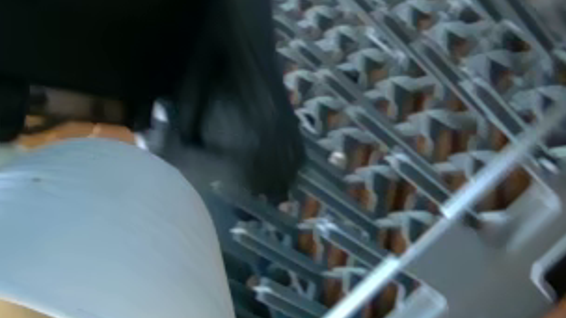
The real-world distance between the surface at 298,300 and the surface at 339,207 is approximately 8.6 cm.
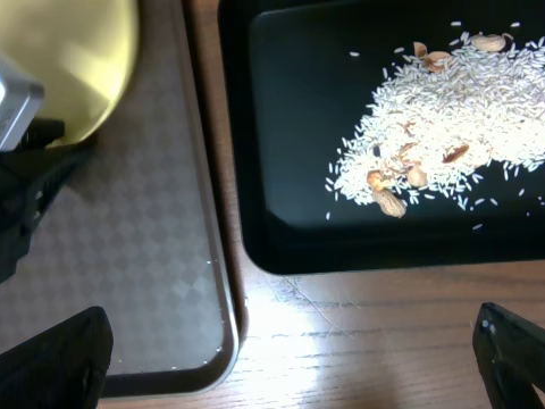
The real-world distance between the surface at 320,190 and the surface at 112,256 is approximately 17.2 cm.
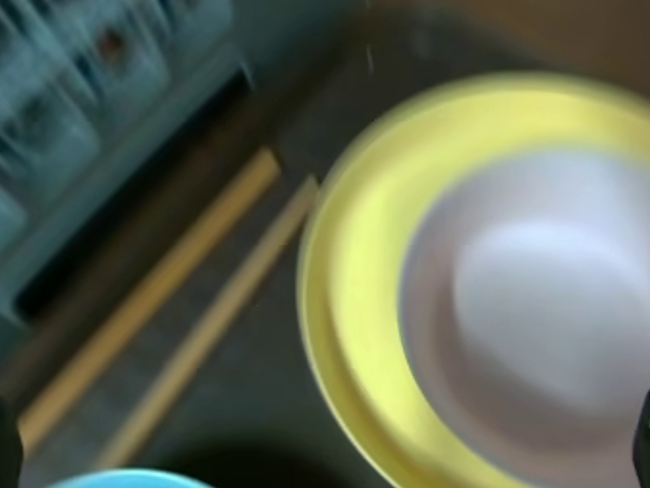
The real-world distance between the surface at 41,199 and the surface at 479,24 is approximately 23.1 cm.
